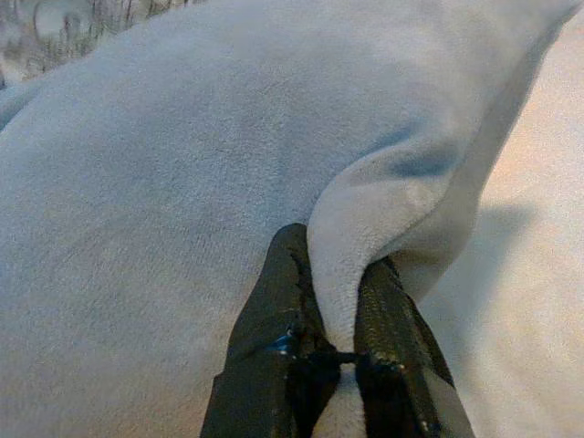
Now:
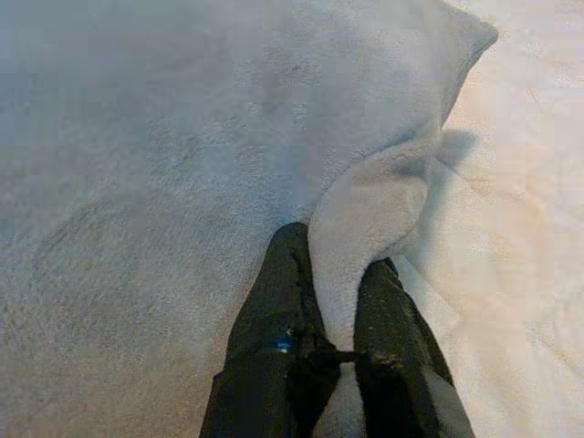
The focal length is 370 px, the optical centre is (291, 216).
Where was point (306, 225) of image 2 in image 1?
moved
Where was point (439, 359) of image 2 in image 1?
on the gripper
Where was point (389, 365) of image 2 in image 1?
on the gripper
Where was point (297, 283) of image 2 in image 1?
on the gripper
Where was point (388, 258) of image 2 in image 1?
on the gripper
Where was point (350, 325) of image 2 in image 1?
on the gripper
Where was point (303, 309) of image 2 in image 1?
on the gripper
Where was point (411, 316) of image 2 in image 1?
on the gripper
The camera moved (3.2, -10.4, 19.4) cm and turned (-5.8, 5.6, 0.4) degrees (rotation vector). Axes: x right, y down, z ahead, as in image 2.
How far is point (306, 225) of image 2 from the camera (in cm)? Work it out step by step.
Same point in image 1: it moved, so can't triangulate
Depth by eye ≈ 9.1 cm
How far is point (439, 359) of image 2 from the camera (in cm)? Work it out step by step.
Same point in image 1: it moves with the camera, so can't triangulate
Depth by eye ≈ 6.2 cm
